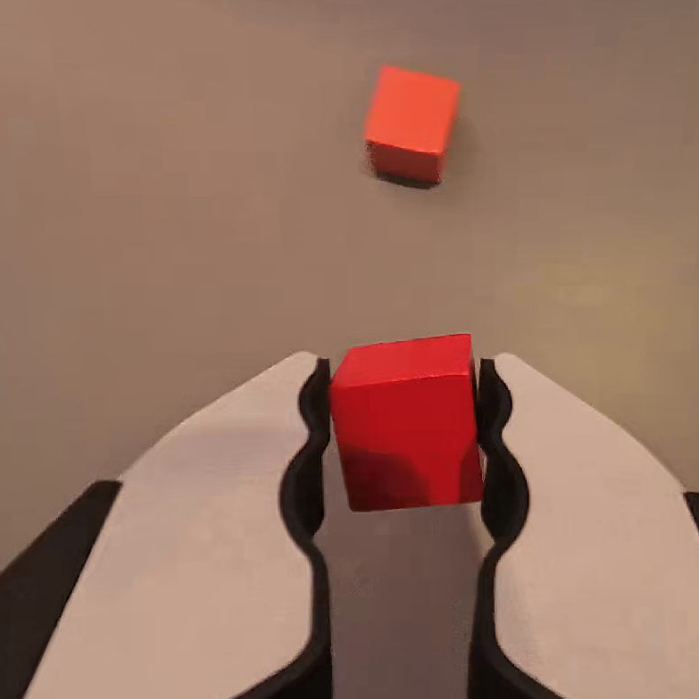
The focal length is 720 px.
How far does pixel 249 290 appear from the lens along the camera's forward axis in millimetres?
263

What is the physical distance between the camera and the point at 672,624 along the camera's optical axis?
0.071 meters

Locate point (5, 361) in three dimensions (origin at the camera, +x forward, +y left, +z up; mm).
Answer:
(273, 123, -7)

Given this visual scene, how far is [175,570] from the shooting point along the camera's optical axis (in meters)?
0.081

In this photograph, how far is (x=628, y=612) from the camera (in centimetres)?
7.2

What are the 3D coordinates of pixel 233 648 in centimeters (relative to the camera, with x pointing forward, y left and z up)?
(7.1, 1.1, -3.1)

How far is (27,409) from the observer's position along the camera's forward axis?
10.61 inches

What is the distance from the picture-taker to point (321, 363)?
124mm

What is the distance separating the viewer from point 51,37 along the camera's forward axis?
28.6cm

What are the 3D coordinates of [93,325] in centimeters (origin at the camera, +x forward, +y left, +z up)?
(27.0, 9.1, 0.6)

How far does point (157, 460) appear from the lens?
10.0 centimetres

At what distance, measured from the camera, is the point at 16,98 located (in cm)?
28.5
